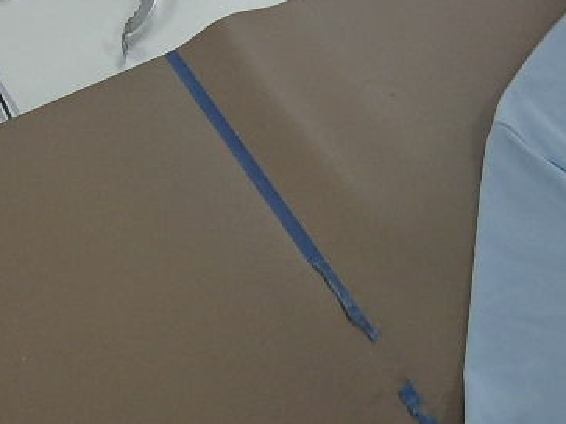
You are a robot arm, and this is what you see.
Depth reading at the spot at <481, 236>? The depth is 0.472 m.
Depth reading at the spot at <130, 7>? The depth is 0.691 m.
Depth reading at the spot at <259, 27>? The depth is 0.547 m.
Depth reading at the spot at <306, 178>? The depth is 0.485 m.
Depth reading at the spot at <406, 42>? The depth is 0.551 m.
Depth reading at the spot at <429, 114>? The depth is 0.519 m.
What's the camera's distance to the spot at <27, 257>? I'd estimate 0.442 m.
